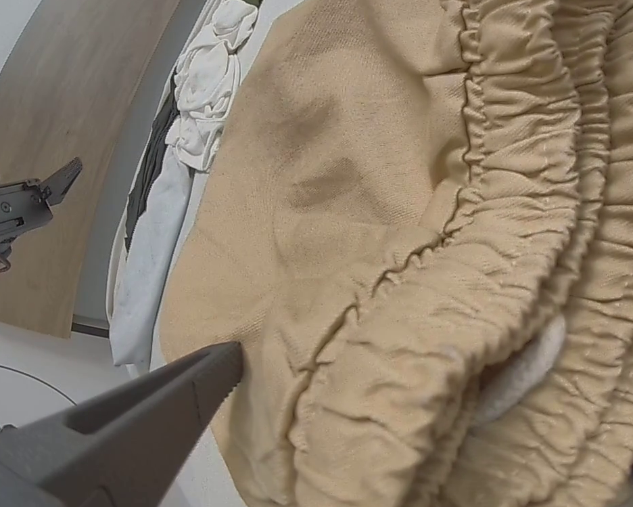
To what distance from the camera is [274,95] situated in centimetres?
16.6

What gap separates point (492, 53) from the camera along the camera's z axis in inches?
2.38

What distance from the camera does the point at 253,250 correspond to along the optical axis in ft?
0.509

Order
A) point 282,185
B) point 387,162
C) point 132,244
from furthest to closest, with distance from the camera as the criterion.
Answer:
point 132,244 → point 282,185 → point 387,162

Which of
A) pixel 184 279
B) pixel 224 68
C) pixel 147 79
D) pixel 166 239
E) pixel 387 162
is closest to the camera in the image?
pixel 387 162

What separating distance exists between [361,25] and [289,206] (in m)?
0.078

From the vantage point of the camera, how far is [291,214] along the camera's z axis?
5.58 inches

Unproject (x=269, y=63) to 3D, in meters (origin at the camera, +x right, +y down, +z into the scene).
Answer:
(-0.028, -0.097, 0.168)

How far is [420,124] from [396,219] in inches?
1.18

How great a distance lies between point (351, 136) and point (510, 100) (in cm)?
6.5

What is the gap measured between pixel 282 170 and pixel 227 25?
368 millimetres

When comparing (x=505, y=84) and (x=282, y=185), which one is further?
(x=282, y=185)

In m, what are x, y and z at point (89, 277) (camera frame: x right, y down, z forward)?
(-0.605, 0.085, 0.898)

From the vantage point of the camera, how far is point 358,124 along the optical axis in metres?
0.117

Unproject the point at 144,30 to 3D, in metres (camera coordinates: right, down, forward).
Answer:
(-0.553, -0.623, 0.894)

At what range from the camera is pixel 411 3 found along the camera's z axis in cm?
9.0

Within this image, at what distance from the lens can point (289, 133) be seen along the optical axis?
0.514ft

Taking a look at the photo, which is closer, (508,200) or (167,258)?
(508,200)

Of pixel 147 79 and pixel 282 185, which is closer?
pixel 282 185

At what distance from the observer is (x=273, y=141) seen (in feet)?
0.551

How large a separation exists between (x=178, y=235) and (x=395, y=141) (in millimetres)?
387

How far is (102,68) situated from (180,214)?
75.9 cm

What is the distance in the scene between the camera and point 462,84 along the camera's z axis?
0.074 m
